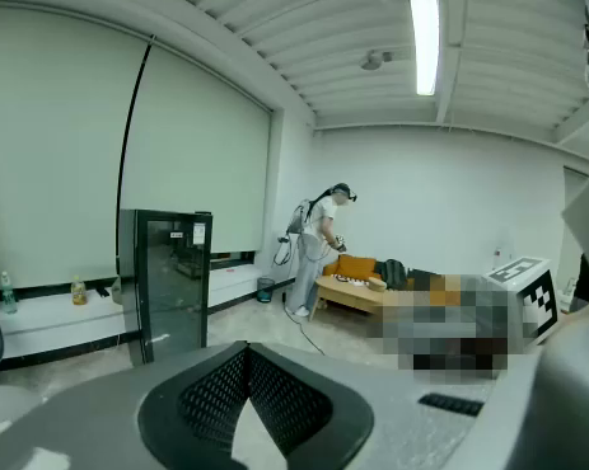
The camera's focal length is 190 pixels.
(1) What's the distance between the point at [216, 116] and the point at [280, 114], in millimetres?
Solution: 1018 millimetres.
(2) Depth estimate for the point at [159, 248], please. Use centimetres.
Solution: 68.6 centimetres.
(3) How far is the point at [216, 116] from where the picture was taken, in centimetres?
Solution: 172.1 centimetres.
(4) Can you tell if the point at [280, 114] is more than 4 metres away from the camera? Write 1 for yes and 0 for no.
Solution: 0
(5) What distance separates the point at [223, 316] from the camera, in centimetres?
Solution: 175.8 centimetres.
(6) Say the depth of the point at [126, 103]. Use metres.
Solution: 0.946 metres.
